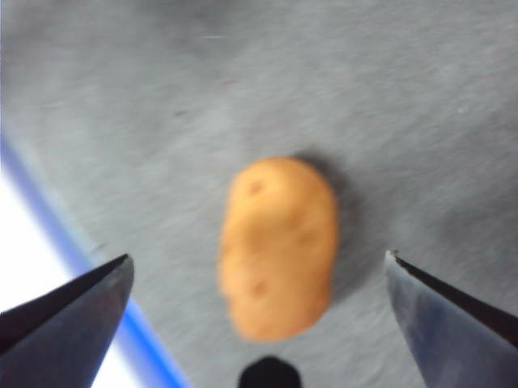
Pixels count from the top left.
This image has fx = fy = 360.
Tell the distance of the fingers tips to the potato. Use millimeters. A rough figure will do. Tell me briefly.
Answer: The potato sits 36 millimetres from the gripper's fingertips.
